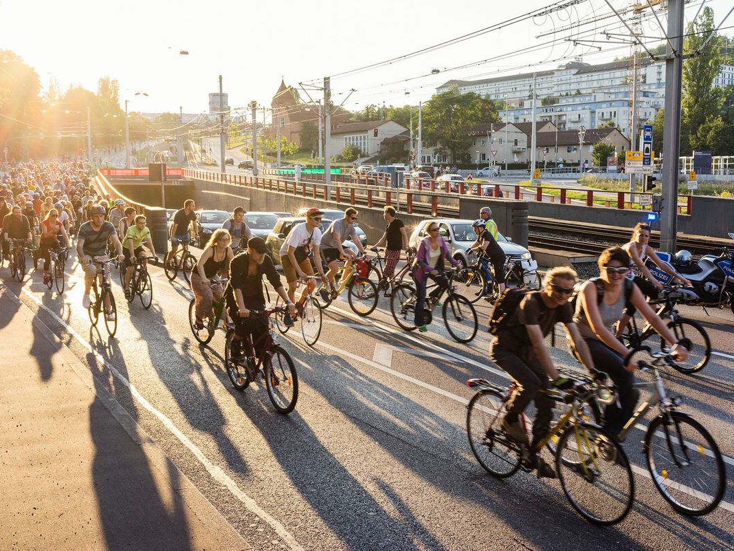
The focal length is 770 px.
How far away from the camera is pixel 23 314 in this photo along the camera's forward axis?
13.5 metres

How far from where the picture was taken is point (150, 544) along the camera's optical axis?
4908 millimetres

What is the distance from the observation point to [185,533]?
16.7 ft

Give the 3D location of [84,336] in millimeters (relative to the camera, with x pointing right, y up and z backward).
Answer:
(-4328, -938, -11783)

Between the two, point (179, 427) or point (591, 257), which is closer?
point (179, 427)

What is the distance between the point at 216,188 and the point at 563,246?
34.8 metres

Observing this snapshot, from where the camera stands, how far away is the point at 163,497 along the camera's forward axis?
564 centimetres

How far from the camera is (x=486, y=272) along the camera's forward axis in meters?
15.0

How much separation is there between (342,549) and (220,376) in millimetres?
4738

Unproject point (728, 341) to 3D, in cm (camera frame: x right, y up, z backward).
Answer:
(528, -96, -1137)

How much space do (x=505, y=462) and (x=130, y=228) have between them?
10.1 m

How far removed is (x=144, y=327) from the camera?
41.1 feet

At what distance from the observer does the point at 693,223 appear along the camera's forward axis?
2579cm

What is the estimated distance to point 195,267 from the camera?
414 inches

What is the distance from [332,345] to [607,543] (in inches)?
254

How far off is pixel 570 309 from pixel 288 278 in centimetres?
636

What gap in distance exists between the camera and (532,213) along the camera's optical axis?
36.2 meters

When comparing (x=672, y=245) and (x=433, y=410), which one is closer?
(x=433, y=410)

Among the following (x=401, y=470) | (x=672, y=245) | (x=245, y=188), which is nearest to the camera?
(x=401, y=470)

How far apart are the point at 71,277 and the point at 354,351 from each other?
10566mm

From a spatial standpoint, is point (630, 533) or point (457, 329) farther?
point (457, 329)

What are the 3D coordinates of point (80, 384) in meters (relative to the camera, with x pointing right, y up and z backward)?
(-3.29, -1.25, -8.83)

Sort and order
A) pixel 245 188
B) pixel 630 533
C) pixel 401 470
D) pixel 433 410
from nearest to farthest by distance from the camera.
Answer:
pixel 630 533, pixel 401 470, pixel 433 410, pixel 245 188
